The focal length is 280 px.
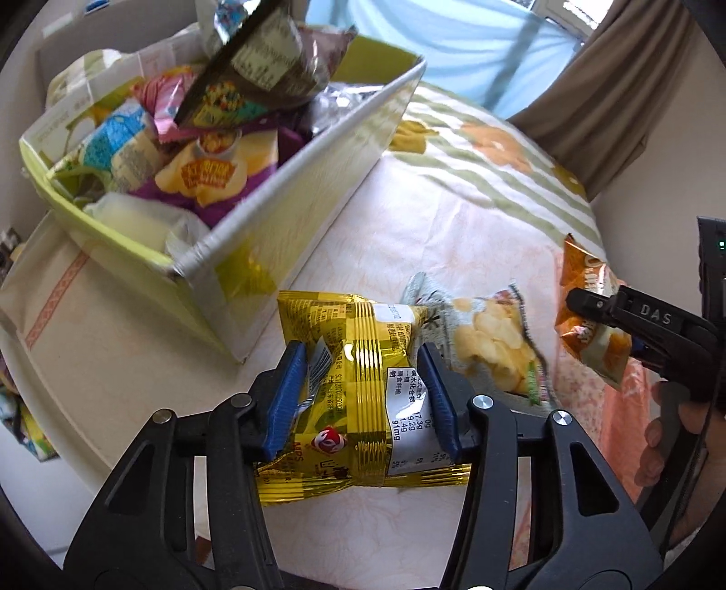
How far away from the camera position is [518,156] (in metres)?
0.878

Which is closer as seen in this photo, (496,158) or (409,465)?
(409,465)

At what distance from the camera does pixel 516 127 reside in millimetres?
1082

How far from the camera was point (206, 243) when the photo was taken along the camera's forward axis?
0.071 meters

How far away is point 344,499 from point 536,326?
0.212 meters

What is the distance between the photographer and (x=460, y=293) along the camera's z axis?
0.694 ft

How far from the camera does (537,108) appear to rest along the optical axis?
3.163 ft

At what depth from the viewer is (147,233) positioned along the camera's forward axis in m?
0.117

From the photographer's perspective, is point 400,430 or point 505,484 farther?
point 400,430

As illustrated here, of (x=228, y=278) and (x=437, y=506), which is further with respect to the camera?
(x=437, y=506)

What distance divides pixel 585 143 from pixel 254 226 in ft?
5.164

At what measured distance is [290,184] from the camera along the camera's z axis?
9.8 cm

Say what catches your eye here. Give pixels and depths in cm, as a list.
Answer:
- box (291, 218): 12.0 cm
- yellow snack bag (363, 386): 8.7 cm

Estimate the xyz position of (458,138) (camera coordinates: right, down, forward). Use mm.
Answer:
(326, -485, 828)

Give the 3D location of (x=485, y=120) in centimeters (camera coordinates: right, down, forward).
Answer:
(51.0, -66.8, 94.7)

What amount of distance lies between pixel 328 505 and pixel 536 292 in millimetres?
258

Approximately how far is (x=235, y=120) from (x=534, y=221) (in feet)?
2.632

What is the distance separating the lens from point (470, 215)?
0.281m
